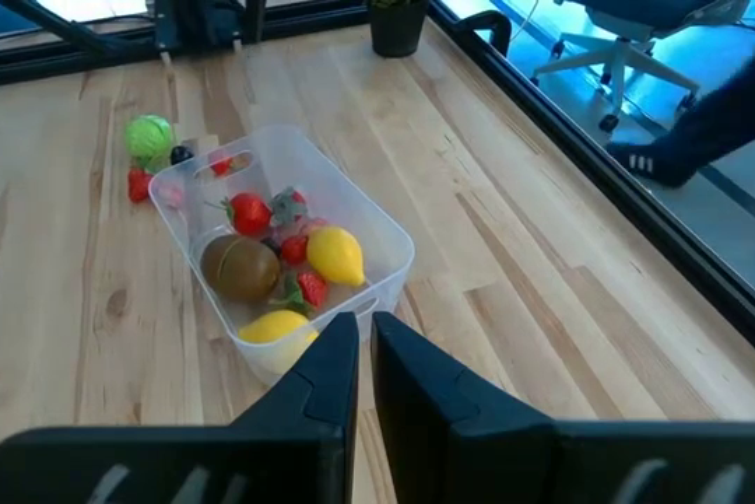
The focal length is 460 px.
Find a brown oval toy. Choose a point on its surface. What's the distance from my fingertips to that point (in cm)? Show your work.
Where the fingertips would meet: pixel (369, 329), depth: about 10.9 cm
Brown oval toy: pixel (239, 263), depth: about 35.5 cm
Ahead = object depth - fingertip depth = 35.5 - 10.9 = 24.6 cm
Right of the fingertips: about -7.7 cm
Down from the fingertips: about -0.9 cm
Distance = sqrt(ahead^2 + right^2 + down^2) = sqrt(24.6^2 + (-7.7)^2 + (-0.9)^2) = 25.8 cm
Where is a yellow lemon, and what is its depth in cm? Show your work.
Position in the image: (333, 245)
Edge pixels: (335, 227), (335, 282)
Size in pixels = 282 - 227 = 55 px
True size: about 4.0 cm
Depth = focal length * true size / size in pixels = 460 * 4.0 / 55 = 33.5 cm
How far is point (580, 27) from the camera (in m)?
2.25
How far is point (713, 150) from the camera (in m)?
1.54
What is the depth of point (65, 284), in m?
0.41
